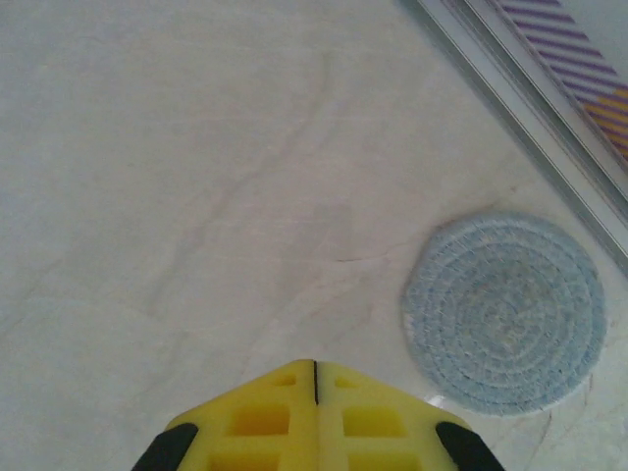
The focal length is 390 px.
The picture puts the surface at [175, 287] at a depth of 8.3 inches.
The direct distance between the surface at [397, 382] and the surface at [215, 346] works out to 4.0 inches.
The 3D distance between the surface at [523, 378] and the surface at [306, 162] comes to 6.5 inches.
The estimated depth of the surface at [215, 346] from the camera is 8.3 inches.
